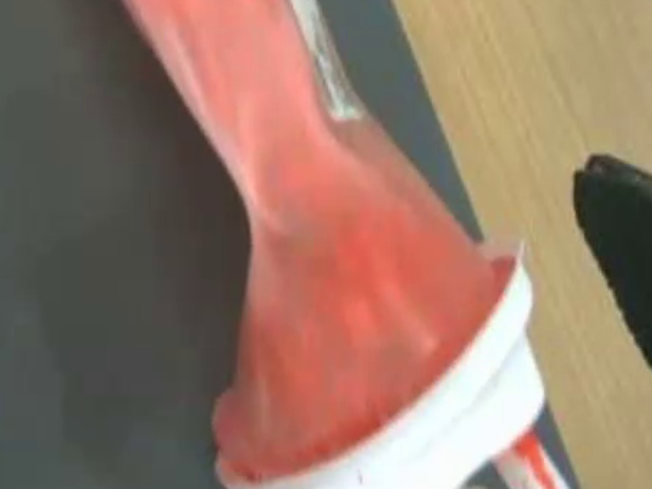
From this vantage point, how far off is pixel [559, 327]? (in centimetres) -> 34.4 centimeters
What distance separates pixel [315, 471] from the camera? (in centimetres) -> 14.7 centimeters
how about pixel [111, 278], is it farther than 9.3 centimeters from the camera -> yep
